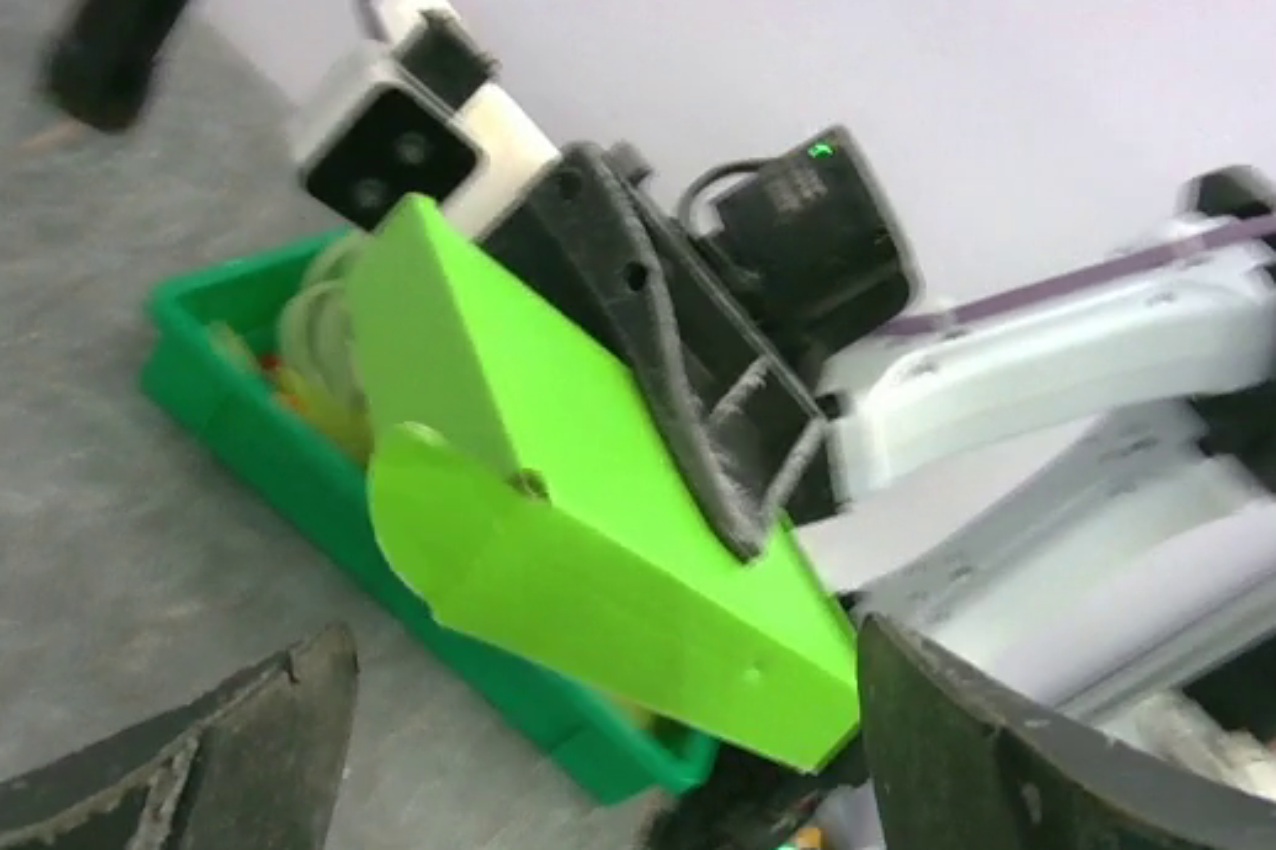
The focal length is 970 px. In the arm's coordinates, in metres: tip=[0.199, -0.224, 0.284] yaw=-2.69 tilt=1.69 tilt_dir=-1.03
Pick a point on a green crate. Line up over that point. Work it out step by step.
Green crate: pixel (215, 400)
Spot straight below the gripper: (567, 672)
Gap right in the image ~ -0.067 m
Gap up in the image ~ 0.300 m
Image right, in the arm's axes = (cos(yaw), sin(yaw)) = (cos(-2.69), sin(-2.69)) = (-0.900, -0.436)
Image up, in the arm's axes = (-sin(yaw), cos(yaw)) = (0.436, -0.900)
Move = gap right * image right + gap up * image up = -0.067 * (-0.900, -0.436) + 0.300 * (0.436, -0.900) = (0.191, -0.241) m
New position = tip + move = (0.199, -0.224) + (0.191, -0.241) = (0.390, -0.465) m
Length of the move = sqrt(0.191**2 + (-0.241)**2) = 0.308 m
Lined up already (within 0.02 m)? 0.308 >= 0.02, so no
